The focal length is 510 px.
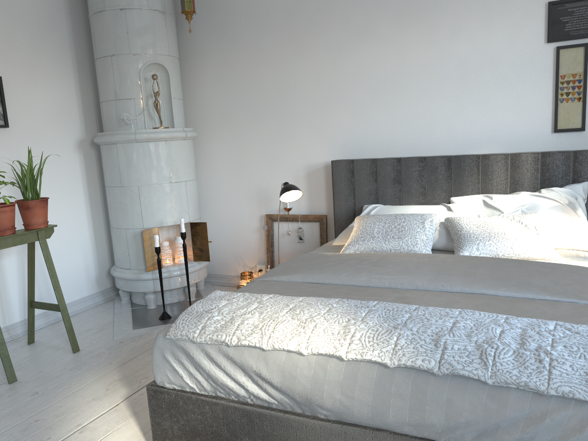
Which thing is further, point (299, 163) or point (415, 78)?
point (299, 163)

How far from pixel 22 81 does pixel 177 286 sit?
70.5 inches

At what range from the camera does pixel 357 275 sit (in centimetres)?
233

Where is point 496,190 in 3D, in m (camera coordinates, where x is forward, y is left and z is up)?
(3.18, -1.26, 0.25)

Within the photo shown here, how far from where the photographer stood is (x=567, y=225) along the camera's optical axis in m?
2.77

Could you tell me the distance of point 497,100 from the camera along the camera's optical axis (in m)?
3.23

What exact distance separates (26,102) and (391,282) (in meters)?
2.85

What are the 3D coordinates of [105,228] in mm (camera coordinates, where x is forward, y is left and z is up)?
(4198, 1555, 8)

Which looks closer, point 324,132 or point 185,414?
point 185,414

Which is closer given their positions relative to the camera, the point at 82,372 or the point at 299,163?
the point at 82,372

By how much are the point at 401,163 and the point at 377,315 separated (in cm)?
190

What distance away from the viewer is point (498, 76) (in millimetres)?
3204

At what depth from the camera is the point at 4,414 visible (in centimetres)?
244

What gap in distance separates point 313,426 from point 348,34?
9.19 ft

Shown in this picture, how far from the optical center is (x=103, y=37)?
362 cm

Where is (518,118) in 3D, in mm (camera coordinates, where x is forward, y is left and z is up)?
(3197, -1412, 699)

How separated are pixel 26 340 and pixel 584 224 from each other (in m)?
3.52

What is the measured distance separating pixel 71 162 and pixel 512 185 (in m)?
3.14

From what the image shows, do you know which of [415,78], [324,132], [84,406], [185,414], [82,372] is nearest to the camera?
[185,414]

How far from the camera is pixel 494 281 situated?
210 centimetres

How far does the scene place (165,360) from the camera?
6.24 ft

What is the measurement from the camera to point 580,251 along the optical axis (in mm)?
2746

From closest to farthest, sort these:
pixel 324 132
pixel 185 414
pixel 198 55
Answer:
1. pixel 185 414
2. pixel 324 132
3. pixel 198 55
